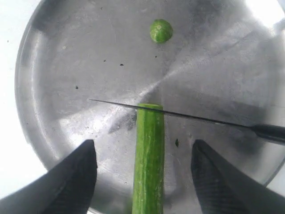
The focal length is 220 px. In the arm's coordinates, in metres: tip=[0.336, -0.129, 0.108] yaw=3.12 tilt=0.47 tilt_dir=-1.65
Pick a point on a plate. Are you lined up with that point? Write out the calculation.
Plate: pixel (45, 67)
Going straight down, the gripper lands at: (140, 141)
Error right in the image ≈ -0.088 m
Error up in the image ≈ 0.066 m
Image right, in the arm's axes = (cos(yaw), sin(yaw)) = (cos(3.12), sin(3.12)) = (-1.000, 0.022)
Image up, in the arm's axes = (-sin(yaw), cos(yaw)) = (-0.022, -1.000)
Move = error right * image right + error up * image up = -0.088 * (-1.000, 0.022) + 0.066 * (-0.022, -1.000) = (0.087, -0.068) m
Goal = tip + move = (0.336, -0.129) + (0.087, -0.068) = (0.423, -0.197) m
Length of the move = sqrt(0.087^2 + (-0.068)^2) = 0.110 m
Lined up (within 0.02 m)? 0.110 >= 0.02, so no
